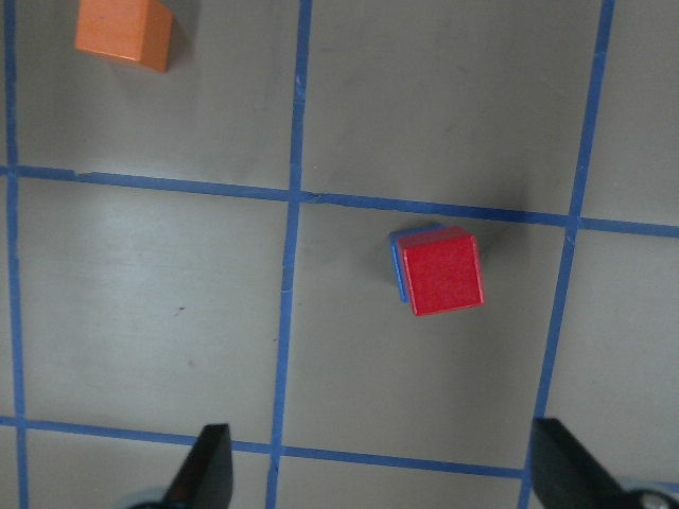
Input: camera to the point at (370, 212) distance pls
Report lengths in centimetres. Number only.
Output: 42.2
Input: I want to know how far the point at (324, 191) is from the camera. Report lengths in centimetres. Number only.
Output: 42.0
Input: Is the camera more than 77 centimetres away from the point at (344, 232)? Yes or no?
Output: no
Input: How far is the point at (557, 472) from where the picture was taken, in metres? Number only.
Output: 0.127
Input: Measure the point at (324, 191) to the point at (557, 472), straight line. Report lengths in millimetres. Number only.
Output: 321
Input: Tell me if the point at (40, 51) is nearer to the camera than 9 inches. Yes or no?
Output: no
